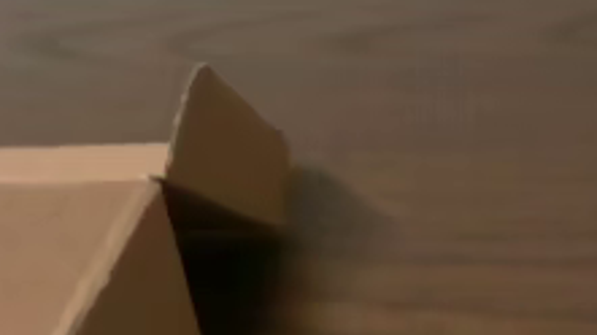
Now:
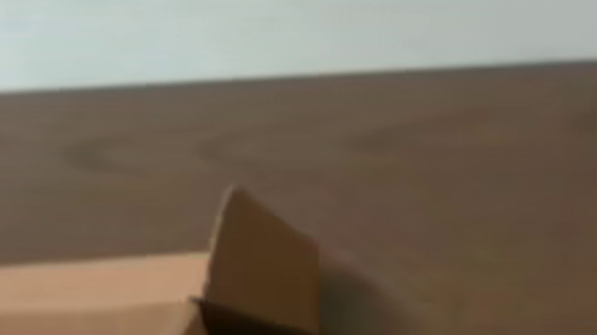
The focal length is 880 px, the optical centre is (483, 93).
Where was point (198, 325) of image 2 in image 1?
[159, 204]
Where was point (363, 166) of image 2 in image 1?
[336, 66]
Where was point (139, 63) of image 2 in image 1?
out of view
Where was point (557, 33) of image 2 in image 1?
out of view
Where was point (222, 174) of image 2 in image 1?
[191, 68]
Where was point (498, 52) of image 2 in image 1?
out of view
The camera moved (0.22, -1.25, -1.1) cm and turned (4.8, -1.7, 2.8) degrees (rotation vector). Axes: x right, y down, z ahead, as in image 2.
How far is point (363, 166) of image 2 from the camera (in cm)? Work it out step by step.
In image 1: (336, 66)
Lens distortion: small
Without the rotation = (336, 66) rotated by (-4.8, 1.7, -2.8) degrees = (363, 146)
Shift in y = 146 - 166 = -20 px
Pixels from centre = 146 - 93 = 53 px
Depth = (focal length * move down - pixels from centre * move ahead) / shift = (880 * (-1.25) - 53 * (-1.1)) / (-20) = (-1100 - (-58.3)) / (-20) = -1041.7 / (-20) = 52.1 cm
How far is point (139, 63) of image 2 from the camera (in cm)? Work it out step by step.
In image 1: out of view, so can't triangulate
Depth ~ 65.9 cm
